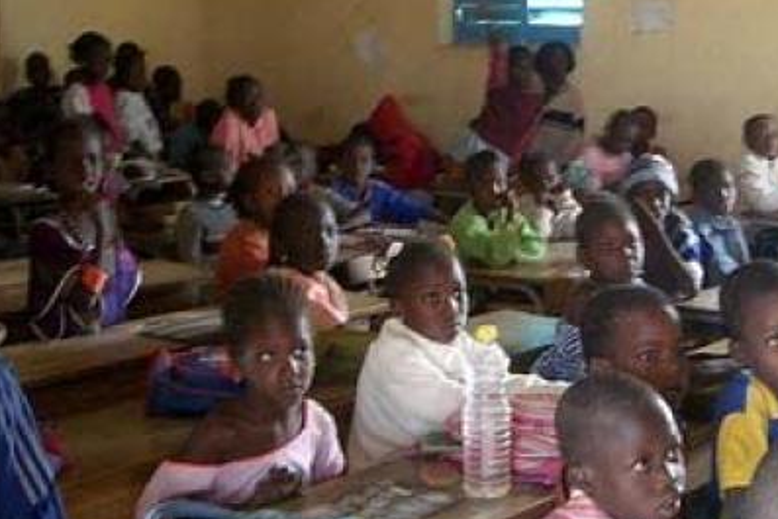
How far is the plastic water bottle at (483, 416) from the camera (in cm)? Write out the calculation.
Edges: (486, 334), (485, 499)
Actual size ~ 30.1 cm
Apparent size = sqrt((486 - 485)**2 + (499 - 334)**2) = 165 px
Focal length ~ 1390 px
Depth = focal length * actual size / apparent size = 1390 * 30.1 / 165 = 253.6 cm
